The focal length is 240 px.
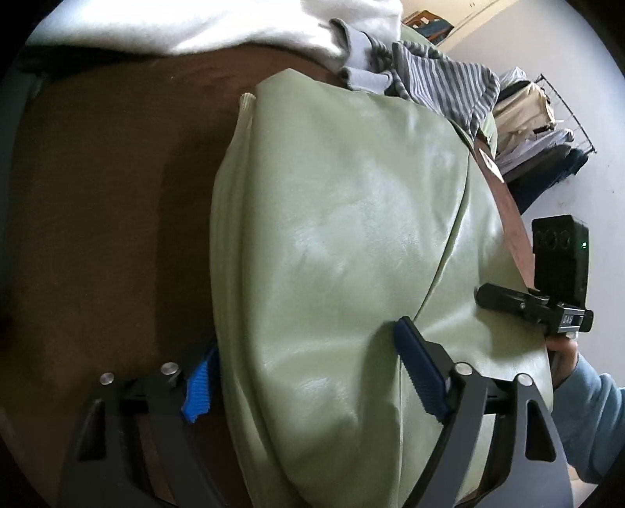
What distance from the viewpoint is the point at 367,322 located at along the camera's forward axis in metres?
0.109

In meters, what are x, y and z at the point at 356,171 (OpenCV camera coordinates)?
(0.022, -0.046, 0.119)

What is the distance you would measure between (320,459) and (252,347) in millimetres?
60

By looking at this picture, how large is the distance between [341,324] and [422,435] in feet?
0.295

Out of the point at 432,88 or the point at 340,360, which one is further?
the point at 432,88

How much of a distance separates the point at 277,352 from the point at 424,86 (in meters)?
0.471

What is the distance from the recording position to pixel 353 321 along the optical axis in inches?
4.17

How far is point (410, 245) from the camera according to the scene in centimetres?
13.0

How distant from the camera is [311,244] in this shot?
98mm

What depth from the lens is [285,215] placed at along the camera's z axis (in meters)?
0.094

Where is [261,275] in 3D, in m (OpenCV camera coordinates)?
(-0.019, 0.006, 0.085)

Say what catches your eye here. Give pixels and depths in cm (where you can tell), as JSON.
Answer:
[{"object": "brown table", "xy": [109, 195]}, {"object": "white garment", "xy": [202, 23]}, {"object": "folded green jacket", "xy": [344, 251], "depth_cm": 10.7}]

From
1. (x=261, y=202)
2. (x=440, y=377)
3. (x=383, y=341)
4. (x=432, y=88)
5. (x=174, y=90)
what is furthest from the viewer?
(x=432, y=88)

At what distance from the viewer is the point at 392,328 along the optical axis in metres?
0.116

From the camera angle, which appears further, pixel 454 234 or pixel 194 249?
pixel 454 234

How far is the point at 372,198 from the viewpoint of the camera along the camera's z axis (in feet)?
0.400

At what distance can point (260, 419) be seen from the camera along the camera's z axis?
7.8 cm

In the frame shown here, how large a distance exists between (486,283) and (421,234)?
0.255 ft
